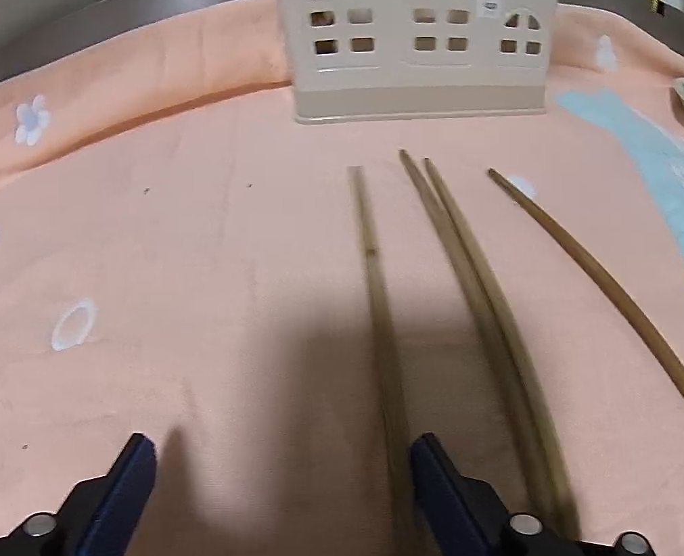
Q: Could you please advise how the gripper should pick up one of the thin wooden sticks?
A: Please close the fingers gently across the stick near its middle so that it stays balanced and doesn't roll away.
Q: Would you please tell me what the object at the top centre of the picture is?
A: A light-coloured plastic basket
Q: Along the viewing direction, how far away is the point at <72, 261>? Answer in inches.
A: It's about 7.5 in away.
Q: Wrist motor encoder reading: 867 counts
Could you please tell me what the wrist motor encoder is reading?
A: The wrist motor encoder is reading 867 counts.
Q: Order the point at <339, 417> and the point at <91, 174> by distance to the camera: which is closest?
A: The point at <339, 417> is closer.
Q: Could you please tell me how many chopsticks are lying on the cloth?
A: Four chopsticks
